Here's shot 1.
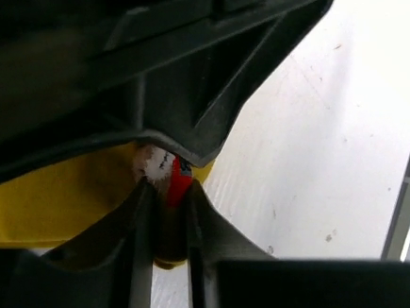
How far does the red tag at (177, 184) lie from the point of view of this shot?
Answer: Roughly 13.0 centimeters.
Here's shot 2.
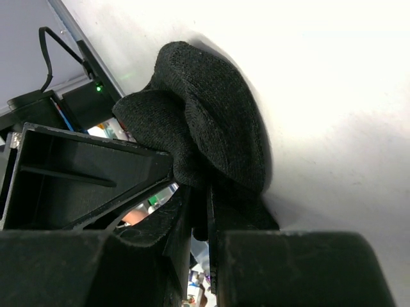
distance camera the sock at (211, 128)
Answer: Roughly 10.2 centimeters.
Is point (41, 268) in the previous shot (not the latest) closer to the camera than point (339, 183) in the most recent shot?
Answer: Yes.
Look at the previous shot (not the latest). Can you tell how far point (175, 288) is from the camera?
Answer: Roughly 17.5 centimeters.
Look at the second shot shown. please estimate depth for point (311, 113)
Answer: Roughly 7.1 centimeters.
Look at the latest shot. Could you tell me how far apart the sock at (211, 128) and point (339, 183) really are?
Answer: Roughly 5.0 centimeters.
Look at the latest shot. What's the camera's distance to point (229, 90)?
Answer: Roughly 9.7 centimeters.
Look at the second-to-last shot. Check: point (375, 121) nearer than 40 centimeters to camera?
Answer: Yes.
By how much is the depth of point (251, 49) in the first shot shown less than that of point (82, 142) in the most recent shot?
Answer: 5.7 centimeters.
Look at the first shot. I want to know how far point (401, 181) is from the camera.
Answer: Roughly 23.0 centimeters.
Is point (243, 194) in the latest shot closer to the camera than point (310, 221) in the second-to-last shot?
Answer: Yes.
